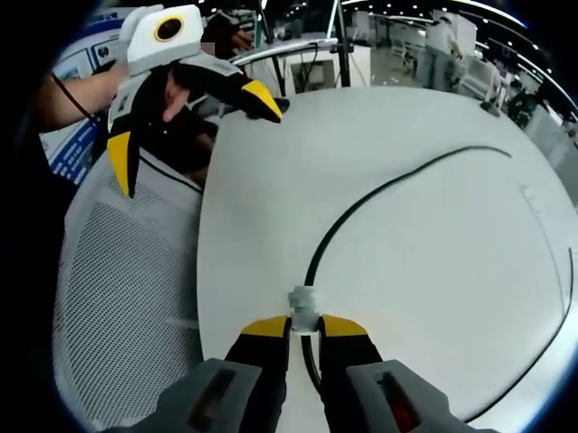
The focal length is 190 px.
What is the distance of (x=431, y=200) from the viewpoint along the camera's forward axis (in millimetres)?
197

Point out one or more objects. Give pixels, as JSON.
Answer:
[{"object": "white cable gland", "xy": [303, 307]}]

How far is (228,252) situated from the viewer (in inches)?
8.06

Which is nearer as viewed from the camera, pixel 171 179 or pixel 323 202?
pixel 323 202

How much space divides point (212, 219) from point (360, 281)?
193 mm

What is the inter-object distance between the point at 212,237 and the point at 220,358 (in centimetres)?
14.1

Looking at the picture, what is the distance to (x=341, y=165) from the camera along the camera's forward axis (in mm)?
248

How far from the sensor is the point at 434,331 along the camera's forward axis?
4.86 inches

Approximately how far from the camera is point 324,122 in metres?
0.32

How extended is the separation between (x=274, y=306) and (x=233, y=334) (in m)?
0.05

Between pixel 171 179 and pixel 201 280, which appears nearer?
pixel 201 280

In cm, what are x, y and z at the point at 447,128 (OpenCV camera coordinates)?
(32.4, -20.8, 27.8)

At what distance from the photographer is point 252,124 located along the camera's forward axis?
1.168ft

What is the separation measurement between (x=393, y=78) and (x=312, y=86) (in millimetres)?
1733

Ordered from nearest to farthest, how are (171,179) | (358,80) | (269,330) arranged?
(269,330)
(171,179)
(358,80)

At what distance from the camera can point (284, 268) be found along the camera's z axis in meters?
0.18

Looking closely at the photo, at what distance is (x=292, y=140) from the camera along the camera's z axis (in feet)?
0.98

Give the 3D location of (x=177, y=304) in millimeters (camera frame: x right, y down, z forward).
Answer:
(-145, 96, 183)
